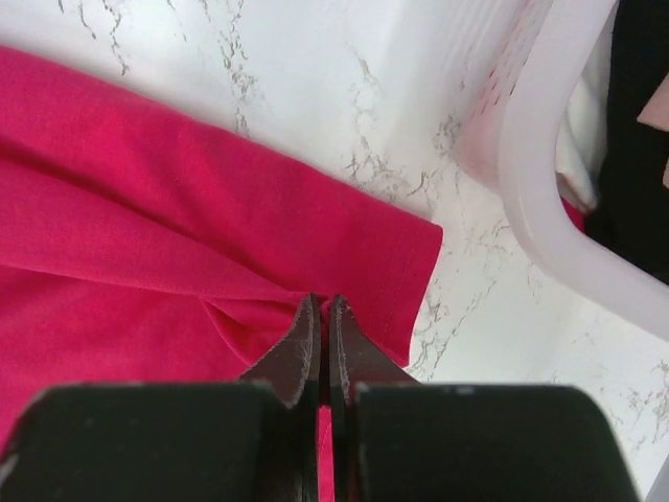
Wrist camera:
lens-to-point x=450, y=22 distance ... 19 cm.
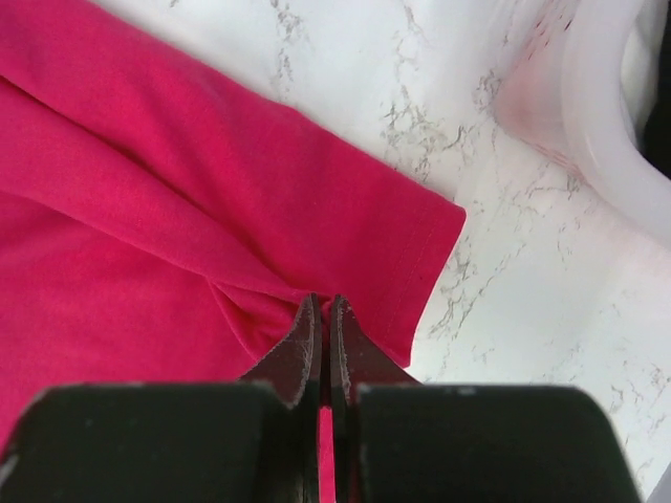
lens-to-point x=250, y=343 distance ... 19 cm.
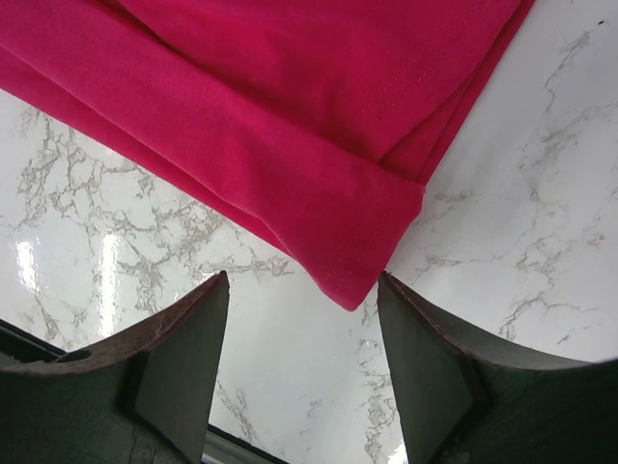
lens-to-point x=330, y=345 distance ... 23 cm.
